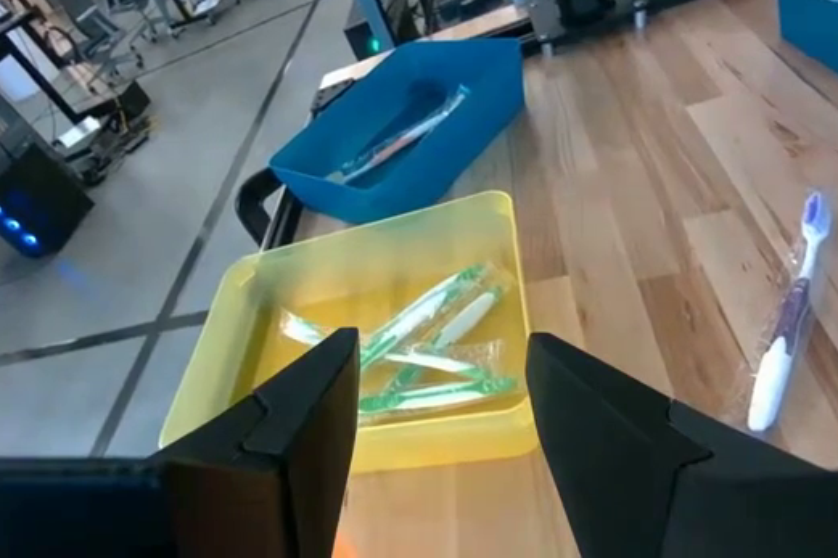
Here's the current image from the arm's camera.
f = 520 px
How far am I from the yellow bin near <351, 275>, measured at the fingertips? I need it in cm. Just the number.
36.0
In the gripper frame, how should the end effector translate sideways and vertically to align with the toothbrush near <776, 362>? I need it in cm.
right by 20.1 / down by 9.0
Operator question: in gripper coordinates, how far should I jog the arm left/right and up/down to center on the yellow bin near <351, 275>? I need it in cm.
left by 5.4 / down by 10.6
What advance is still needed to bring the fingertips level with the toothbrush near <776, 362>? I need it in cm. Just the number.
15.8
